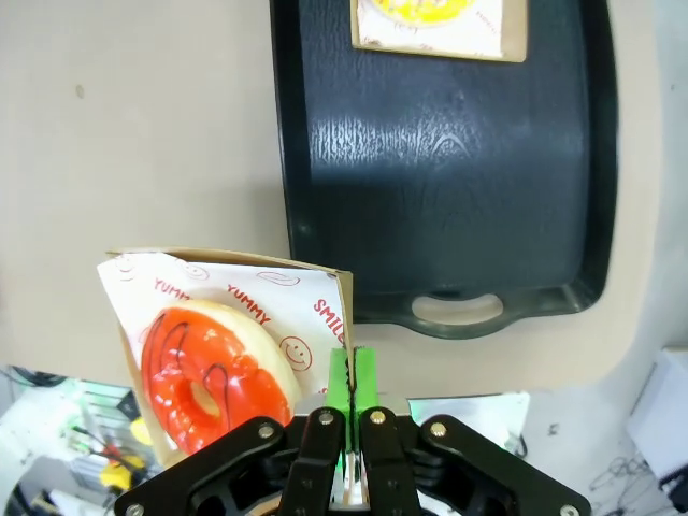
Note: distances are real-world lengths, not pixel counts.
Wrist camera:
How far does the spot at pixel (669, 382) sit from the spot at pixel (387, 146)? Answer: Roughly 177.2 centimetres
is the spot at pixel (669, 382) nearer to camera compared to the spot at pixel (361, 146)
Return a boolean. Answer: False
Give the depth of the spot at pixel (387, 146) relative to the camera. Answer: Roughly 30.6 centimetres
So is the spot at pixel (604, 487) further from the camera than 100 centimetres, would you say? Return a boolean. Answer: True
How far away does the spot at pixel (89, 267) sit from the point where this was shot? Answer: Roughly 36.5 centimetres
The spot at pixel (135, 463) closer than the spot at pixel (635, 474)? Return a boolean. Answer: True
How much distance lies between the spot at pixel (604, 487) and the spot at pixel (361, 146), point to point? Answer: Roughly 242.8 centimetres
